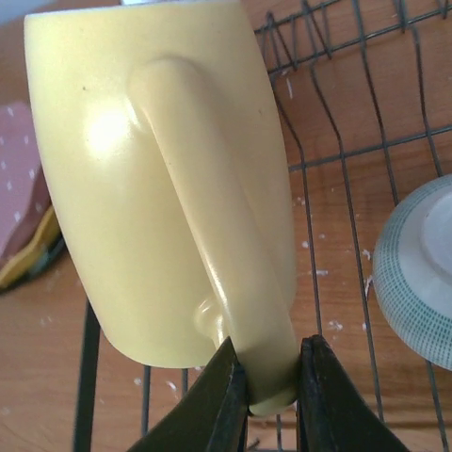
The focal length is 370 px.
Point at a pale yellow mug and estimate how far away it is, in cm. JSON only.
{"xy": [161, 141], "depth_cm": 7.2}
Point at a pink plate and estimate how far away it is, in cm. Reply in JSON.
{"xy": [8, 197], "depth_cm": 36.1}
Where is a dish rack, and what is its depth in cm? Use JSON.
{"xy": [299, 49], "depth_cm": 34.1}
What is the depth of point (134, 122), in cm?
8.3
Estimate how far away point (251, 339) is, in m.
0.074
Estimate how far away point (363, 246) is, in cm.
25.7
